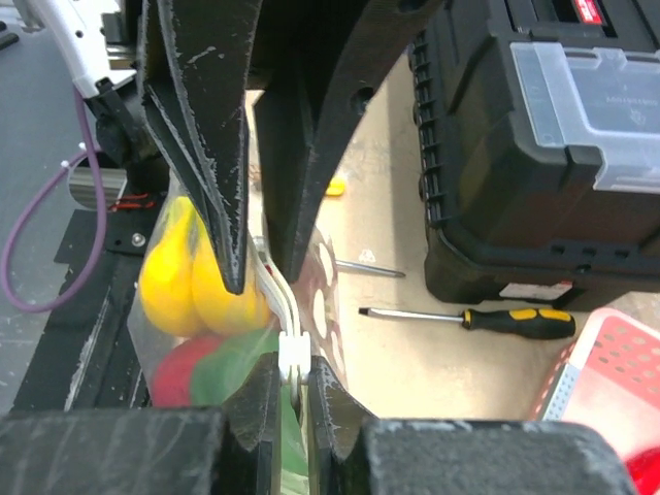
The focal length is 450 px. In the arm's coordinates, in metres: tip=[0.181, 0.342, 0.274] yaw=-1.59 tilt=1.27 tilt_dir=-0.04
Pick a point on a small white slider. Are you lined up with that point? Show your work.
Small white slider: at (293, 356)
Where the gripper would land if lowered straight down: (285, 457)
Gap right in the image ≈ -0.001 m
Gap up in the image ≈ -0.001 m
Image right, in the arm's axes = (cos(yaw), sin(yaw)) = (cos(-1.59), sin(-1.59)) = (-0.019, -1.000)
Image up, in the arm's axes = (-sin(yaw), cos(yaw)) = (1.000, -0.019)
Move = gap right × image right + gap up × image up = -0.001 × (-0.019, -1.000) + (-0.001) × (1.000, -0.019) = (-0.001, 0.001) m
Target = tip + move = (0.181, 0.342) + (-0.001, 0.001) = (0.180, 0.343) m
Distance to move = √((-0.001)² + 0.001²) = 0.001 m
Lined up (within 0.02 m)? 0.001 < 0.02, so yes
